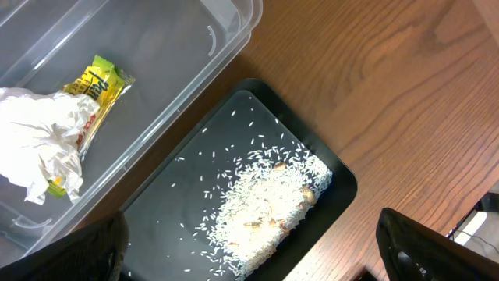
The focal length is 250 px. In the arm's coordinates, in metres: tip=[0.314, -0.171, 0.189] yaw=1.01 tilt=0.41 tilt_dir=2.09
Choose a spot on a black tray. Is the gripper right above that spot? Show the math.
Black tray: pixel (179, 196)
Where the gripper would land: (213, 157)
Error right in the picture: about -0.038 m
Error up in the picture: about -0.044 m
Picture right, in the arm's axes = (cos(yaw), sin(yaw)) = (cos(1.01), sin(1.01)) = (0.532, 0.847)
Picture up, in the arm's axes = (-sin(yaw), cos(yaw)) = (-0.847, 0.532)
Move = error right * picture right + error up * picture up = -0.038 * (0.532, 0.847) + (-0.044) * (-0.847, 0.532) = (0.017, -0.056) m
New position = tip + move = (0.314, -0.171) + (0.017, -0.056) = (0.331, -0.227) m
Distance to move = sqrt(0.017^2 + (-0.056)^2) = 0.059 m
Lined up (within 0.02 m)? 0.059 >= 0.02, so no
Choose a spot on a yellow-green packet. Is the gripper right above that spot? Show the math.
Yellow-green packet: pixel (98, 86)
Where the gripper would land: (213, 157)
Error right in the picture: about -0.109 m
Error up in the picture: about 0.074 m
Picture right, in the arm's axes = (cos(yaw), sin(yaw)) = (cos(1.01), sin(1.01)) = (0.532, 0.847)
Picture up, in the arm's axes = (-sin(yaw), cos(yaw)) = (-0.847, 0.532)
Move = error right * picture right + error up * picture up = -0.109 * (0.532, 0.847) + 0.074 * (-0.847, 0.532) = (-0.121, -0.053) m
New position = tip + move = (0.314, -0.171) + (-0.121, -0.053) = (0.193, -0.224) m
Distance to move = sqrt((-0.121)^2 + (-0.053)^2) = 0.132 m
Lined up (within 0.02 m)? 0.132 >= 0.02, so no
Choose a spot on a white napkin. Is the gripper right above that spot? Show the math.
White napkin: pixel (39, 147)
Where the gripper would land: (213, 157)
Error right in the picture: about -0.152 m
Error up in the picture: about 0.018 m
Picture right, in the arm's axes = (cos(yaw), sin(yaw)) = (cos(1.01), sin(1.01)) = (0.532, 0.847)
Picture up, in the arm's axes = (-sin(yaw), cos(yaw)) = (-0.847, 0.532)
Move = error right * picture right + error up * picture up = -0.152 * (0.532, 0.847) + 0.018 * (-0.847, 0.532) = (-0.096, -0.119) m
New position = tip + move = (0.314, -0.171) + (-0.096, -0.119) = (0.218, -0.290) m
Distance to move = sqrt((-0.096)^2 + (-0.119)^2) = 0.153 m
Lined up (within 0.02 m)? 0.153 >= 0.02, so no
